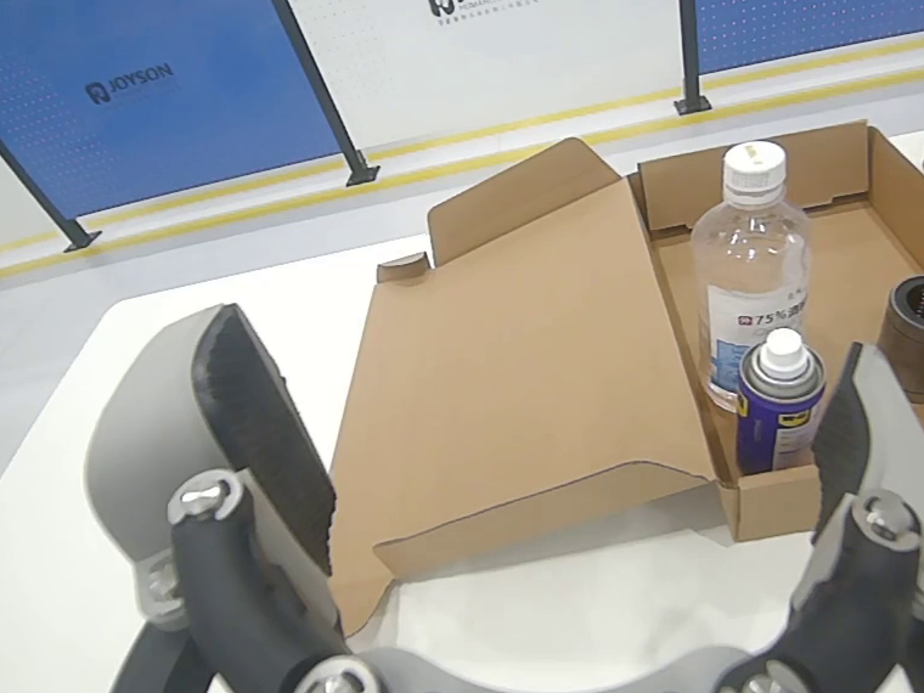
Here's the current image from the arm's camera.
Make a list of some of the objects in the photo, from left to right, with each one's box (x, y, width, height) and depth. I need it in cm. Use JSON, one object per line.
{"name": "clear plastic bottle", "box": [691, 141, 119, 269], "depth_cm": 30.9}
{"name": "blue spray can", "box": [736, 328, 90, 146], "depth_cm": 29.4}

